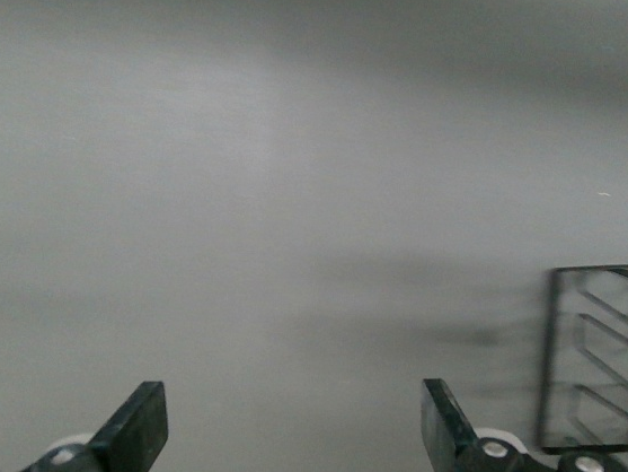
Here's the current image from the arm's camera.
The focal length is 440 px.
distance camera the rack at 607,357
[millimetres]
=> 496 mm
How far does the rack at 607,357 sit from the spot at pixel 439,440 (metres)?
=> 0.487 m
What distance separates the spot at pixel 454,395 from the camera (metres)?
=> 0.510 m
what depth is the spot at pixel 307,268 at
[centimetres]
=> 48.9 cm
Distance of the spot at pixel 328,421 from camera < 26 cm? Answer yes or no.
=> no
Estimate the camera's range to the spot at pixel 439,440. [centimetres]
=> 12.5 cm
